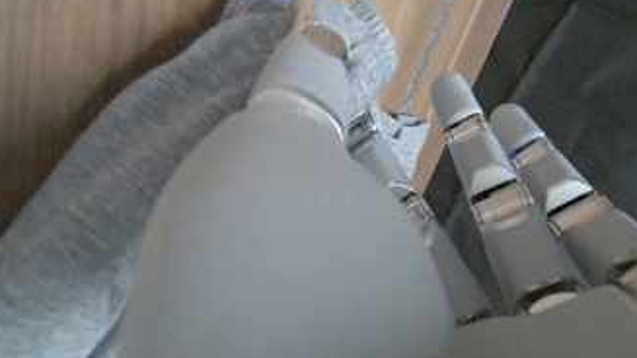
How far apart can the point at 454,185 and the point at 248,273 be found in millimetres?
605

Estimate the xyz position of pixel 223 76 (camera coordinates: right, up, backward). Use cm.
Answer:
(-2.7, 2.7, -13.2)

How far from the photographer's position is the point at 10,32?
10.9cm

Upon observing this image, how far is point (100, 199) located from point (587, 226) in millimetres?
120

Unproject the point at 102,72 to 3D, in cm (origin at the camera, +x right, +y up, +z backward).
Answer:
(-6.1, 2.7, -13.1)

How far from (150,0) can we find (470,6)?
14.16 inches

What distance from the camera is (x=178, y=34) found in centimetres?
14.8

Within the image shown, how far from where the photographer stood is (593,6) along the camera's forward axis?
0.520 meters

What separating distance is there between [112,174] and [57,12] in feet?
0.125

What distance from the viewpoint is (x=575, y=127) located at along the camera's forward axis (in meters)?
0.533

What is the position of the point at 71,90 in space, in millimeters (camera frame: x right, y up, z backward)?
(-67, 22, -126)

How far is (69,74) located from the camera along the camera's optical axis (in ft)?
0.406

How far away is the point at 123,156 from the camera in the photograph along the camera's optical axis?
0.388 feet

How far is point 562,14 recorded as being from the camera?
538 mm

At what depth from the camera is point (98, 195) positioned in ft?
0.372

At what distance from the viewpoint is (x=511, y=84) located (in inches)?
22.54

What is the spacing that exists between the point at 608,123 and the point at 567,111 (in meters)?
0.048
